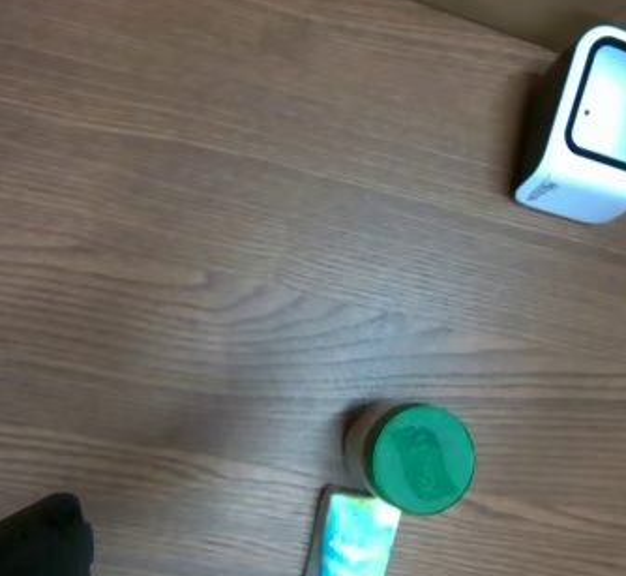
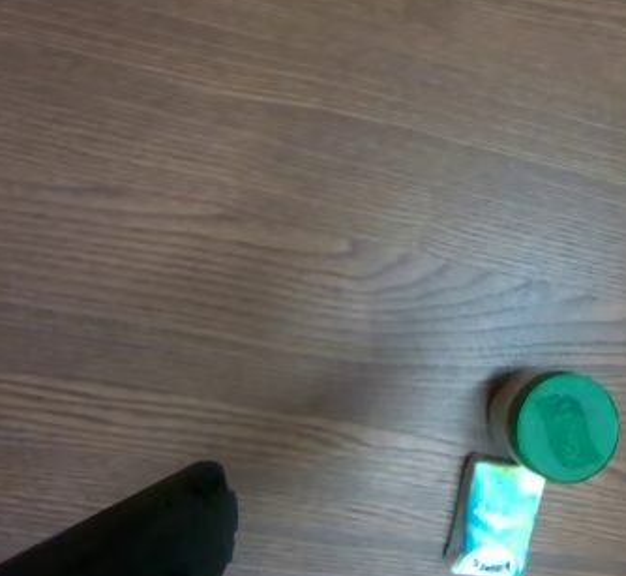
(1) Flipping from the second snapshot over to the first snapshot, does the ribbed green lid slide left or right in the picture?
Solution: left
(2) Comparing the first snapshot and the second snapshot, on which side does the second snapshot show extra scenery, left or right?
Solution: left
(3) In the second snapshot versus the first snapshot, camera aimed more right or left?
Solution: left
